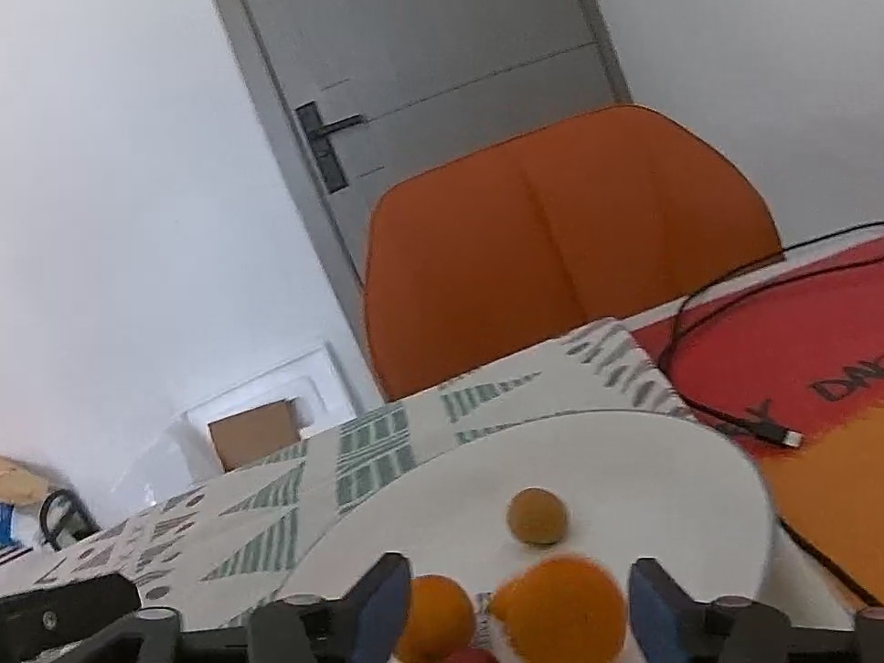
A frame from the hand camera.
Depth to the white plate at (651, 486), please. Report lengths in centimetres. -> Estimated at 28.4 cm.
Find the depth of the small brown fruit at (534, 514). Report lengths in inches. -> The camera is 11.7 in from the small brown fruit at (534, 514).
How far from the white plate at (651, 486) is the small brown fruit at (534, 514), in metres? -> It comes to 0.052 m.
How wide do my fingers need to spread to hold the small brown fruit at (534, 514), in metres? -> I'd say 0.027 m.
